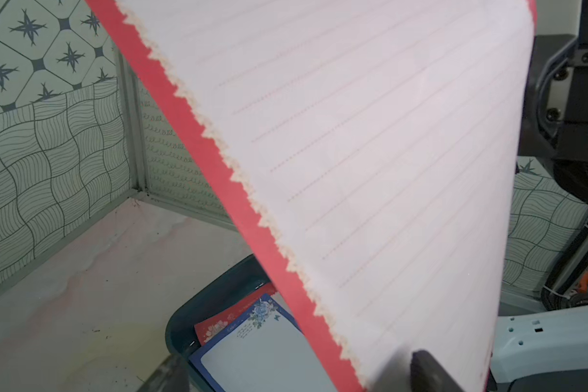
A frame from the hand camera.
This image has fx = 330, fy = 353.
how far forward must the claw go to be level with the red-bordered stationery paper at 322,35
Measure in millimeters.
40
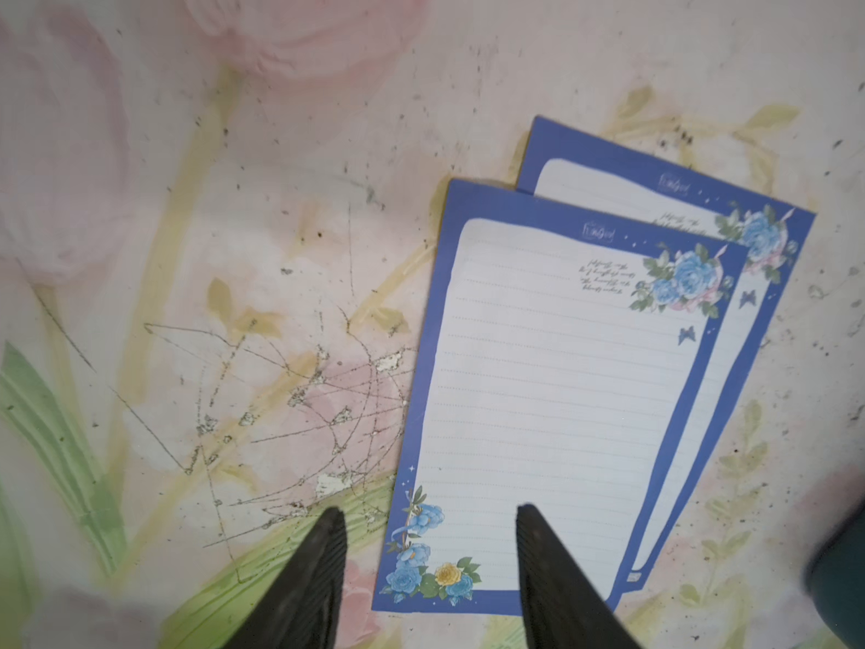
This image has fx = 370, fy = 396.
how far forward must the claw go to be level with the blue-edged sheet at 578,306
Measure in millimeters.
115
